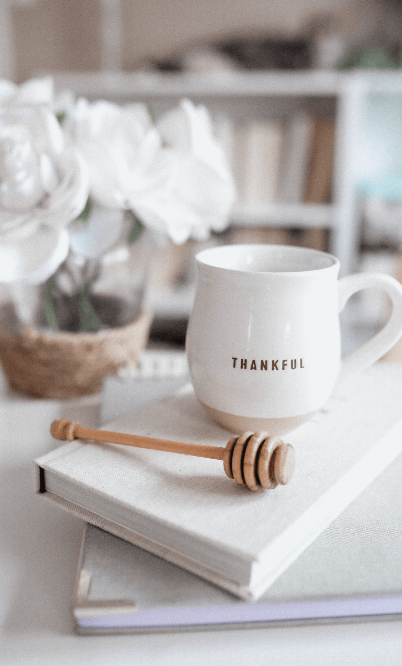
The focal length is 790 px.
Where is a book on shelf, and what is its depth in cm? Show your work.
Location: (296, 158)
Edge pixels: (291, 202), (302, 112)
Span in pixels = sqrt((302 - 291)^2 + (202 - 112)^2) = 91 px
True span: about 18.5 cm
Depth = focal length * true span / span in pixels = 790 * 18.5 / 91 = 160.6 cm
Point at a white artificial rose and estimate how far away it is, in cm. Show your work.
Location: (155, 166)
Edge pixels: (68, 112), (228, 211)
Span in pixels = sqrt((228 - 68)^2 + (211 - 112)^2) = 188 px
True span: about 13.8 cm
Depth = focal length * true span / span in pixels = 790 * 13.8 / 188 = 58.0 cm
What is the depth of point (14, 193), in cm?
53.7
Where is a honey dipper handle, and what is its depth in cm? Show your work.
Location: (132, 440)
Edge pixels: (50, 427), (223, 455)
Span in pixels = sqrt((223 - 50)^2 + (455 - 427)^2) = 175 px
True span: about 10.3 cm
Depth = focal length * true span / span in pixels = 790 * 10.3 / 175 = 46.5 cm
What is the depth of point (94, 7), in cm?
183.1
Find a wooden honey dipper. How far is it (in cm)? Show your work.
Location: (236, 457)
Edge pixels: (50, 427), (294, 465)
Span in pixels = sqrt((294 - 50)^2 + (465 - 427)^2) = 247 px
True span: about 13.1 cm
Depth = focal length * true span / span in pixels = 790 * 13.1 / 247 = 41.9 cm
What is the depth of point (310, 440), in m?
0.486
